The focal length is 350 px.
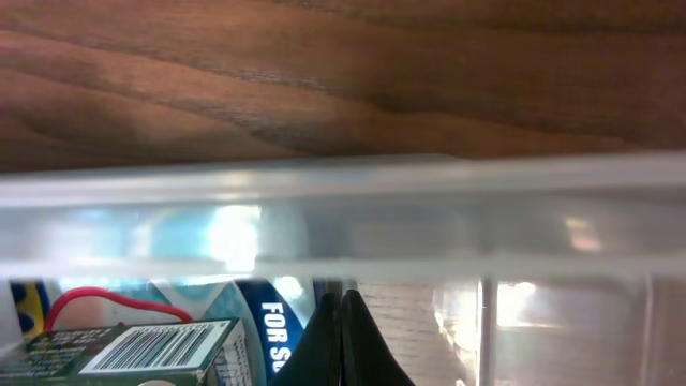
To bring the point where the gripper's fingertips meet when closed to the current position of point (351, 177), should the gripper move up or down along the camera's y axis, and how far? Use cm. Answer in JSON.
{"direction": "up", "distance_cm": 4.0}

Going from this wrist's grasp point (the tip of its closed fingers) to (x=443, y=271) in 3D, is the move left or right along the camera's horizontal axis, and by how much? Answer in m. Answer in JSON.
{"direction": "right", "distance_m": 0.035}

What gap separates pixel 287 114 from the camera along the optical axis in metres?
0.117

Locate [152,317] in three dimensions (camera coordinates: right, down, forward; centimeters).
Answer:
(-6.5, 4.4, 12.1)

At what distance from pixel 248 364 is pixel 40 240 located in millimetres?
91

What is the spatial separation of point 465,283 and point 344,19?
94 mm

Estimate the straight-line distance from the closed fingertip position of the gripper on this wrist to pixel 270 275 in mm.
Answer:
33

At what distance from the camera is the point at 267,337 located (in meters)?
0.118

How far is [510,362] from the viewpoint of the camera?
119 millimetres

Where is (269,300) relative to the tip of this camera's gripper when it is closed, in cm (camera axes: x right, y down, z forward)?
(-2.4, 0.2, 2.2)

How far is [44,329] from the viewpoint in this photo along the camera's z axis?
12.5cm

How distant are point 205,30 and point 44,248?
100 millimetres

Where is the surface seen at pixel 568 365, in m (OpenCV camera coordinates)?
(0.078, 0.059, 0.117)

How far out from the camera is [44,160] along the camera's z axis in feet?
0.427

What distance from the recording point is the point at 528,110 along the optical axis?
109 millimetres

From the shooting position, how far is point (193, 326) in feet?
0.380

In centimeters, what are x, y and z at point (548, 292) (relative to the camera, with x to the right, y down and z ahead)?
(6.9, 3.3, 11.4)

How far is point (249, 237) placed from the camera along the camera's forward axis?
0.403ft

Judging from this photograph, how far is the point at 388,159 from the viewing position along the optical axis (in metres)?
0.116

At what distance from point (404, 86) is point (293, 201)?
0.054 metres

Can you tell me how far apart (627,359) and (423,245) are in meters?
0.076

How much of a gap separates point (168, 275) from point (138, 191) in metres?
0.033
